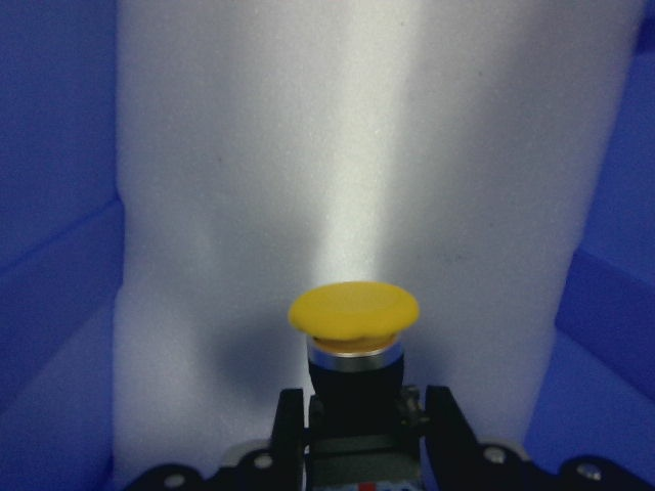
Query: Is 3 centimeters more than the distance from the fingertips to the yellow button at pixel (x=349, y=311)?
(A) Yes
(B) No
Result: B
